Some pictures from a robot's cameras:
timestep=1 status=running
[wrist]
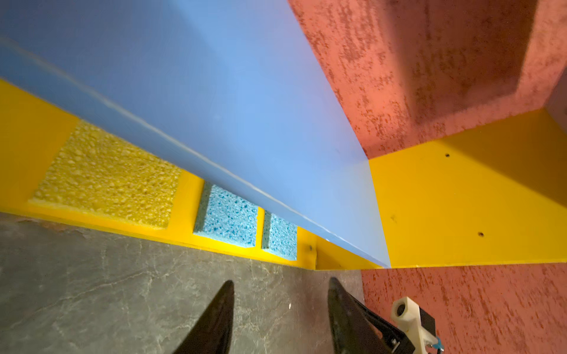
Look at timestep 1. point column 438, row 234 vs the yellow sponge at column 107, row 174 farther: Point column 438, row 234
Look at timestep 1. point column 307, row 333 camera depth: 34.0 centimeters
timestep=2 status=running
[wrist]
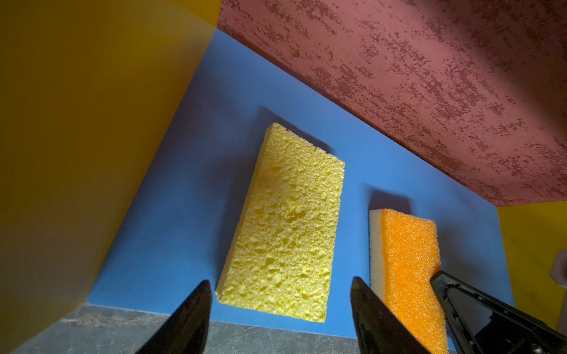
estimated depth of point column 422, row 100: 26.3 centimeters
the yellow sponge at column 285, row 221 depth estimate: 14.3 centimeters
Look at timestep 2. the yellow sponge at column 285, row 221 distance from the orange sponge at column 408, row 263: 12.7 centimeters
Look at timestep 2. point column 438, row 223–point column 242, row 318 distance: 25.9 centimeters
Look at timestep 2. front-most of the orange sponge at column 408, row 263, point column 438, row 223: The orange sponge at column 408, row 263
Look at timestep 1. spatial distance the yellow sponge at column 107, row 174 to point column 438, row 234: 41.8 centimeters
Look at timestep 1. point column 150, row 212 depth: 15.6 centimeters
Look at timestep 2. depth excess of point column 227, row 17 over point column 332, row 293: 8.4 centimeters
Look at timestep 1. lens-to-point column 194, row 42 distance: 7.5 centimeters
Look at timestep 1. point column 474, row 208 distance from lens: 30.2 centimeters
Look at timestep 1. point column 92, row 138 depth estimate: 13.6 centimeters
